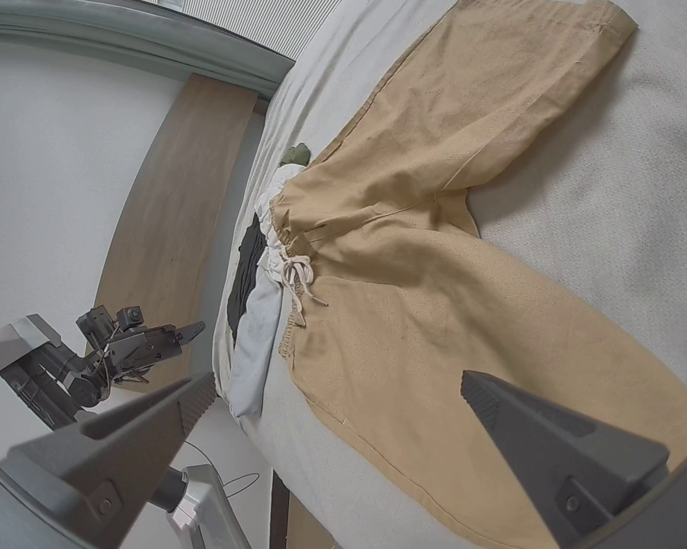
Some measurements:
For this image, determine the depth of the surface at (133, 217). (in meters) Around 0.856 meters.
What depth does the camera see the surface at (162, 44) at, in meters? Its depth is about 0.804 meters.
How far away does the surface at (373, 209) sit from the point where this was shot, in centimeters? Maybe 24.8 centimeters.
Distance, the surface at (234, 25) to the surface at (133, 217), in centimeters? approx 103.1 centimeters
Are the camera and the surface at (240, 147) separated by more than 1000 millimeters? Yes
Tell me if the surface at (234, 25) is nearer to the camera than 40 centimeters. No
